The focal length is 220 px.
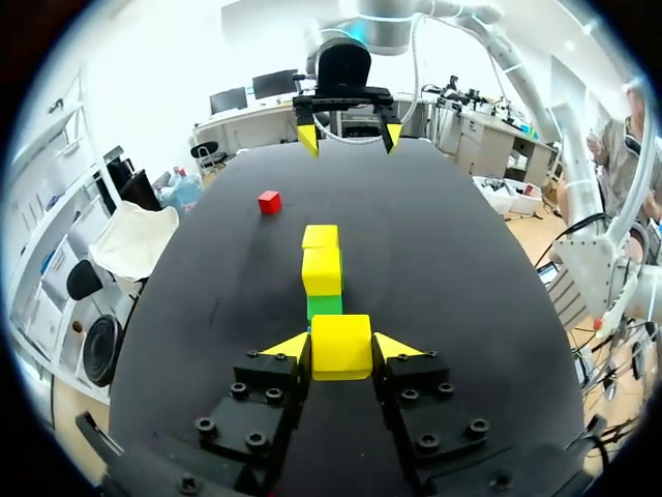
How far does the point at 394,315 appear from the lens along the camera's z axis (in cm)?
23.9

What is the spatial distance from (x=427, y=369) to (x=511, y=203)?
2.175 metres

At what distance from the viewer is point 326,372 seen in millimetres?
95

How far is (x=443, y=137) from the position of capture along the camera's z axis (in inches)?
80.05

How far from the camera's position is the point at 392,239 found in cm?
32.5

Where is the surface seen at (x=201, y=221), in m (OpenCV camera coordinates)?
(-0.296, -0.068, 0.389)

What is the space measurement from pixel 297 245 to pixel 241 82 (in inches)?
131.39

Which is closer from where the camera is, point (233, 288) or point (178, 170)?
point (233, 288)

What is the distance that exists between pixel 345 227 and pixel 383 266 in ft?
0.319

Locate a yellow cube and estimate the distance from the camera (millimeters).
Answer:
(340, 346), 102 millimeters

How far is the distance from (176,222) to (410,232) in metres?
1.272

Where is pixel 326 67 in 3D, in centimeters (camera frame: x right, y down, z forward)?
(-1.9, -23.3, 20.0)

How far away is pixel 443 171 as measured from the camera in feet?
1.616

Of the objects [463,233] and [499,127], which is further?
[499,127]

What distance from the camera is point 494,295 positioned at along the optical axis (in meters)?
0.242

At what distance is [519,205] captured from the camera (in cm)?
154.2

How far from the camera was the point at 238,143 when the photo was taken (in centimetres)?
285.0

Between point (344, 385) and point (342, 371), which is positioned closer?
point (342, 371)
